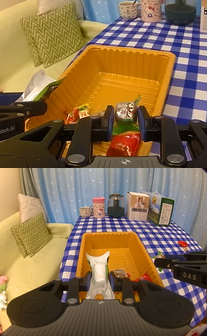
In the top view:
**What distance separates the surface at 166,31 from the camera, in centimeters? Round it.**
54 cm

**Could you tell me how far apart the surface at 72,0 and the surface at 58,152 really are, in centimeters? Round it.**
132 cm

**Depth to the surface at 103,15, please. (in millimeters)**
1249 mm

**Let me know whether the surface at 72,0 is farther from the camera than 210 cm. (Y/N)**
N

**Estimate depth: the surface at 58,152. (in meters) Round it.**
0.08 m

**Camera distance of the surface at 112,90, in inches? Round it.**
15 in

